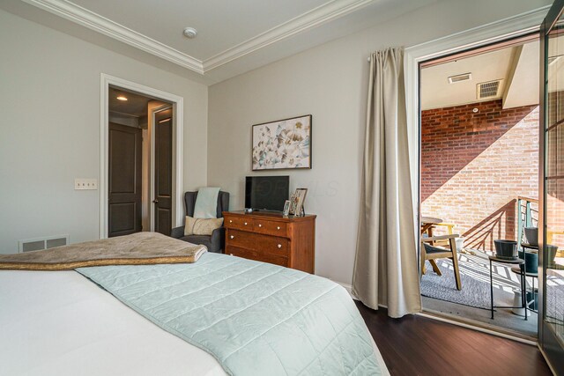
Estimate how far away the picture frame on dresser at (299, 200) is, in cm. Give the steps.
Edges: (300, 188), (295, 215)
Physical size ≈ 29.5 cm
Apparent size = sqrt((300 - 295)^2 + (215 - 188)^2) = 27 px
Focal length ≈ 280 px
Distance = focal length * physical size / apparent size = 280 * 29.5 / 27 = 305.9 cm
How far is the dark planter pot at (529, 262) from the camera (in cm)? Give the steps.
Edges: (528, 251), (528, 273)
Physical size ≈ 18.0 cm
Apparent size = 273 - 251 = 22 px
Distance = focal length * physical size / apparent size = 280 * 18.0 / 22 = 229.1 cm
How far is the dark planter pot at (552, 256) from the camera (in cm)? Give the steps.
Edges: (551, 244), (550, 265)
Physical size ≈ 12.7 cm
Apparent size = sqrt((551 - 550)^2 + (265 - 244)^2) = 21 px
Distance = focal length * physical size / apparent size = 280 * 12.7 / 21 = 169.3 cm
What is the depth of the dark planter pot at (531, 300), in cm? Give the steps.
Edges: (533, 288), (533, 310)
Physical size ≈ 20.0 cm
Apparent size = 310 - 288 = 22 px
Distance = focal length * physical size / apparent size = 280 * 20.0 / 22 = 254.5 cm
